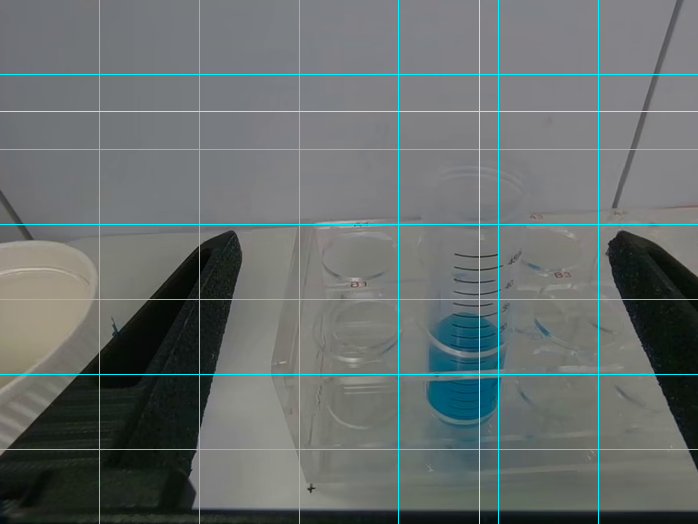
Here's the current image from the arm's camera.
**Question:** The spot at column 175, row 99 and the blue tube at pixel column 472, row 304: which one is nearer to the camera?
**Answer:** The blue tube at pixel column 472, row 304

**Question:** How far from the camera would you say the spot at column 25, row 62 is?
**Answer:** 26.5 cm

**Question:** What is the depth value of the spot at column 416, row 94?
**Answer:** 26.5 cm

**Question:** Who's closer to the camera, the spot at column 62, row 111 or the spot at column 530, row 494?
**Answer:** The spot at column 530, row 494

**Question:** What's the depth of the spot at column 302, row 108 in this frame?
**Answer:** 27.5 cm

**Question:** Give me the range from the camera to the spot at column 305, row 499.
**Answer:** 19.7 cm

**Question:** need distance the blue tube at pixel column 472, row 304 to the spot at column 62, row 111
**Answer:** 26.9 cm

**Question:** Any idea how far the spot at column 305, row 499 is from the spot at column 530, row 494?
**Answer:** 9.2 cm

